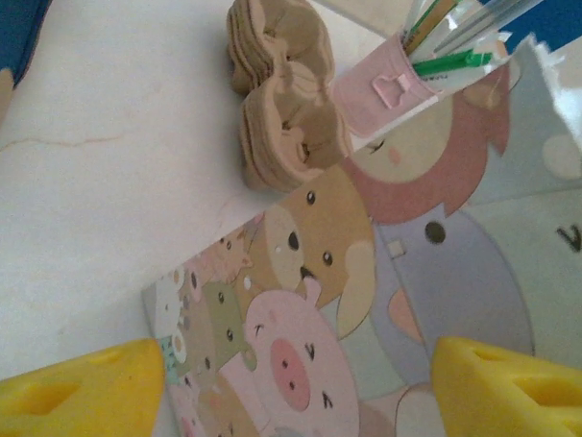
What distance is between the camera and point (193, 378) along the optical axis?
0.213 m

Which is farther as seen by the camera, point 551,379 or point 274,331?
point 274,331

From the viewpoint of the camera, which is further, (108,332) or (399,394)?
(108,332)

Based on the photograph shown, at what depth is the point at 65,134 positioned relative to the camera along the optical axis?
0.271 meters

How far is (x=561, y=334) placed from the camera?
0.263ft

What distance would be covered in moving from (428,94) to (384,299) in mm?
398

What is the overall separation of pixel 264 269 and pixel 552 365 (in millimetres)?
104

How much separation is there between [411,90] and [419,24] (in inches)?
2.81

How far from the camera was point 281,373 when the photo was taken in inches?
5.95

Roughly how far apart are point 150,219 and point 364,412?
0.739 ft

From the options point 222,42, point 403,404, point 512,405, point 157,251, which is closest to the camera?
point 512,405

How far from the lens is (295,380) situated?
145mm

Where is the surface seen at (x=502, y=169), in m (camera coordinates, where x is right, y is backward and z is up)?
(0.050, -0.089, 0.012)

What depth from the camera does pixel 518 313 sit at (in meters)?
0.086

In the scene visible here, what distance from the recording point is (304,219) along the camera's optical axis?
0.453 feet

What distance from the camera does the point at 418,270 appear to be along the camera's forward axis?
0.105 metres

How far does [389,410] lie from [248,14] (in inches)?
13.03

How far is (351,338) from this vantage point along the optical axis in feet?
0.403

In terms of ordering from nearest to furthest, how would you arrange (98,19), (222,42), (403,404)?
1. (403,404)
2. (98,19)
3. (222,42)

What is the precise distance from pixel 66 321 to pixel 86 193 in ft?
0.291

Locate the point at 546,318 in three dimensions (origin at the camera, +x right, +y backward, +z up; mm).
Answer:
(56, -82, -22)

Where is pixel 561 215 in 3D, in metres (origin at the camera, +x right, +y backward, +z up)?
(0.058, -0.080, 0.001)
